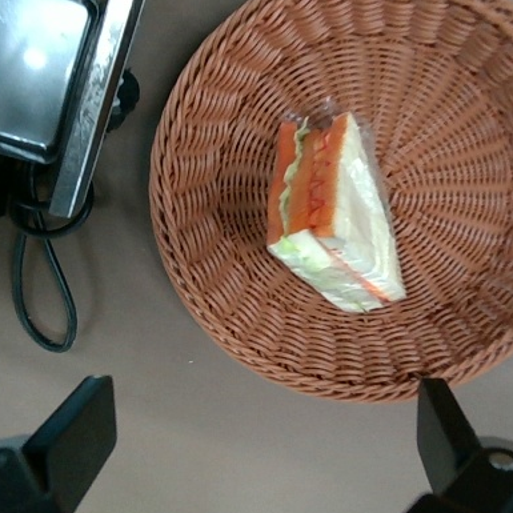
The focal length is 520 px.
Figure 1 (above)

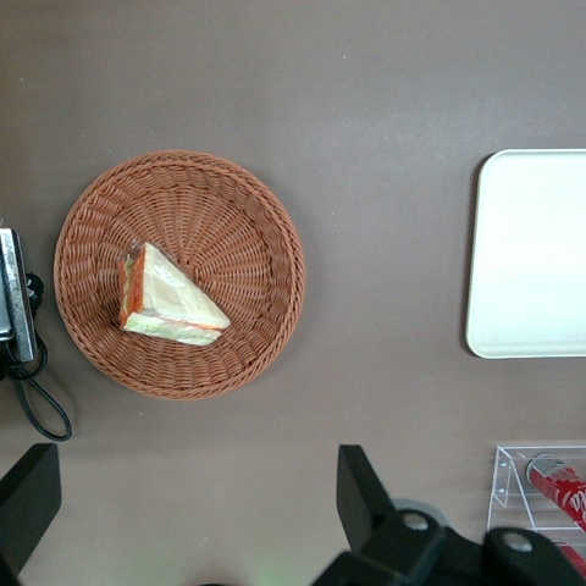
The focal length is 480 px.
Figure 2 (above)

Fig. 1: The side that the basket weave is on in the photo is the right.
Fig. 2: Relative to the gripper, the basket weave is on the left.
